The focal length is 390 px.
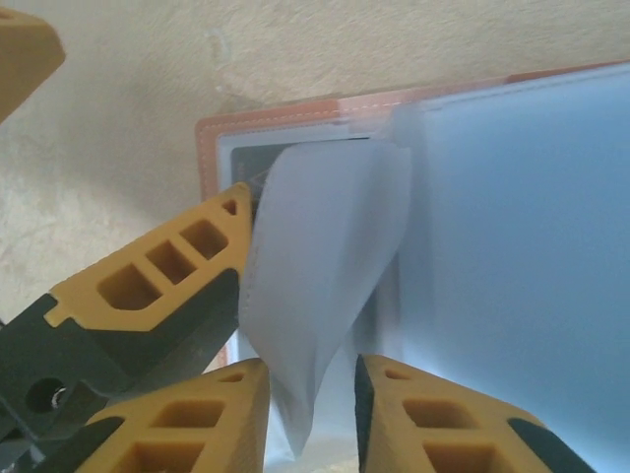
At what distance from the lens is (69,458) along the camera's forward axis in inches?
2.11

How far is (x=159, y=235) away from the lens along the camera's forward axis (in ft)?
0.307

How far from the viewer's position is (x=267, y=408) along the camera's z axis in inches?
3.61

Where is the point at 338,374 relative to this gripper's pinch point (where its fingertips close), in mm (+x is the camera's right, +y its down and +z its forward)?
(8, 11, 31)

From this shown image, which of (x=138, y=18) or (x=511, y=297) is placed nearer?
(x=511, y=297)

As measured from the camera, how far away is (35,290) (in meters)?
0.244

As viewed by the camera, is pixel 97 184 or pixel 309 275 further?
pixel 97 184

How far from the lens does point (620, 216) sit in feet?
0.266

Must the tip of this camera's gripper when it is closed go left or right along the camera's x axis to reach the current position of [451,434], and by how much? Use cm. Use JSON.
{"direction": "right", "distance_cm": 2.1}

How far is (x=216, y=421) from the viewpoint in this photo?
0.073 m

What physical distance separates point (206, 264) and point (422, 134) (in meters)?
0.065

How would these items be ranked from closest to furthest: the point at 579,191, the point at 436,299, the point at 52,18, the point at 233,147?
1. the point at 579,191
2. the point at 436,299
3. the point at 233,147
4. the point at 52,18

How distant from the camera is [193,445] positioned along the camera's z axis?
5.9 centimetres

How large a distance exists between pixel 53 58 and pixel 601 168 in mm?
181

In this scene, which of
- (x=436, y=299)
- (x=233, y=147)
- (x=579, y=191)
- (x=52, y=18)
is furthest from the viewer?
(x=52, y=18)

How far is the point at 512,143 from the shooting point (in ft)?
0.299

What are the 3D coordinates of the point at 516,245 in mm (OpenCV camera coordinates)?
(49, 3, 93)

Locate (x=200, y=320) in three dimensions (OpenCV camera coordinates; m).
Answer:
(-0.025, 0.019, 0.085)

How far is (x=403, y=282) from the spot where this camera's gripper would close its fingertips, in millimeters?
36

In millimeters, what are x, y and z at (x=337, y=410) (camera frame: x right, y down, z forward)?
(8, 57, 126)

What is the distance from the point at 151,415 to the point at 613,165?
4.03 inches

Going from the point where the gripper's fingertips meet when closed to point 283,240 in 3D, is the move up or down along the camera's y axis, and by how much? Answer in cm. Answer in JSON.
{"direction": "up", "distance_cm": 3.2}

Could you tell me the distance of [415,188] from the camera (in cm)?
10.6

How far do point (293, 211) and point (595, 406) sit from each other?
8.3 cm

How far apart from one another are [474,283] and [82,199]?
0.611 ft

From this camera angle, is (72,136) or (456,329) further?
(72,136)

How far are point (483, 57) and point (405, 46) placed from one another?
20 mm
